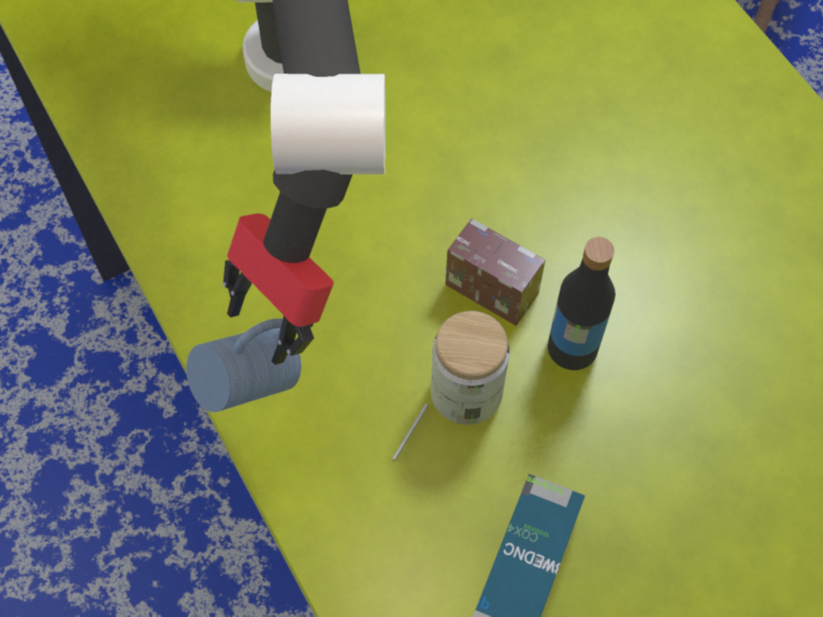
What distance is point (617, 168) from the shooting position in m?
1.602

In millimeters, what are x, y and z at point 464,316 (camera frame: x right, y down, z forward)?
(56, 9, 1352)

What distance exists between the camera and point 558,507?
1328 mm

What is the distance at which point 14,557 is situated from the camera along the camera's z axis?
91.56 inches

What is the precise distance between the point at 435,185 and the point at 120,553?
111.4 cm

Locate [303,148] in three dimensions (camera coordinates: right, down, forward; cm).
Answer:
(-9.6, -14.2, 111.8)

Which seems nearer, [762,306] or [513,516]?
[513,516]

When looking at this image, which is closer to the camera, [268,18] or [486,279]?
[486,279]

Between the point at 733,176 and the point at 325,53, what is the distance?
2.193ft

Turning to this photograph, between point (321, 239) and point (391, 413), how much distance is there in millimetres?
246

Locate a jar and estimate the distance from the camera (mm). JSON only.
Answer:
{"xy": [468, 367], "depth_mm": 1325}

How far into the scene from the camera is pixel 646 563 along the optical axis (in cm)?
136.9

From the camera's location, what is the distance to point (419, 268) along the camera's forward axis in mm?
1534

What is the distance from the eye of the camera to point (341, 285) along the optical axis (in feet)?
4.998

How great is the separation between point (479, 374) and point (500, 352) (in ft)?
0.111

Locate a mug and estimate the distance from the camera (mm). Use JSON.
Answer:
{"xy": [240, 368], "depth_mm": 1271}

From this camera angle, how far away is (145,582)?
7.563ft

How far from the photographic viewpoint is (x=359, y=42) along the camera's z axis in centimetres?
169.2

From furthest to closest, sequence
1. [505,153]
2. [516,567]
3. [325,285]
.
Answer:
[505,153]
[516,567]
[325,285]
